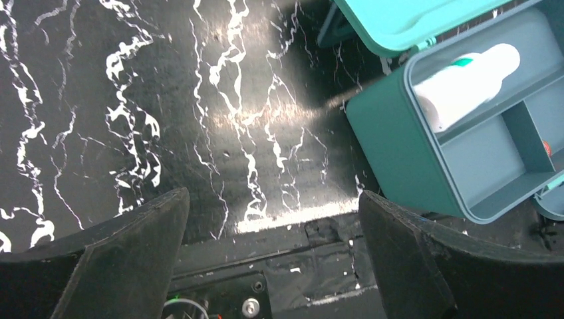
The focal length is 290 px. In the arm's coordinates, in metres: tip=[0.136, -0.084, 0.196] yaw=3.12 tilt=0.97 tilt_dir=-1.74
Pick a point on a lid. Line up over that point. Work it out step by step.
Lid: pixel (394, 24)
Going straight down, the gripper lands at: (240, 189)
Offset right in the picture ≈ 0.134 m
Offset up in the picture ≈ 0.157 m
Picture right, in the arm's axes = (cos(yaw), sin(yaw)) = (cos(3.12), sin(3.12)) = (-1.000, 0.022)
Picture up, in the arm's axes = (-sin(yaw), cos(yaw)) = (-0.022, -1.000)
Move = offset right × picture right + offset up × picture up = 0.134 × (-1.000, 0.022) + 0.157 × (-0.022, -1.000) = (-0.137, -0.154) m
Goal = tip + move = (0.136, -0.084) + (-0.137, -0.154) = (-0.001, -0.238) m
Length of the move = √((-0.137)² + (-0.154)²) = 0.206 m
Lined up to begin with (within 0.02 m)? 0.206 ≥ 0.02, so no
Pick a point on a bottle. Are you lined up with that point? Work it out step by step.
Bottle: pixel (465, 84)
Going straight down, the gripper lands at: (240, 189)
Offset right in the picture ≈ 0.194 m
Offset up in the picture ≈ 0.098 m
Picture right, in the arm's axes = (cos(yaw), sin(yaw)) = (cos(3.12), sin(3.12)) = (-1.000, 0.022)
Picture up, in the arm's axes = (-sin(yaw), cos(yaw)) = (-0.022, -1.000)
Move = offset right × picture right + offset up × picture up = 0.194 × (-1.000, 0.022) + 0.098 × (-0.022, -1.000) = (-0.196, -0.094) m
Goal = tip + move = (0.136, -0.084) + (-0.196, -0.094) = (-0.060, -0.178) m
Length of the move = √((-0.196)² + (-0.094)²) = 0.217 m
Lined up (within 0.02 m)? 0.217 ≥ 0.02, so no
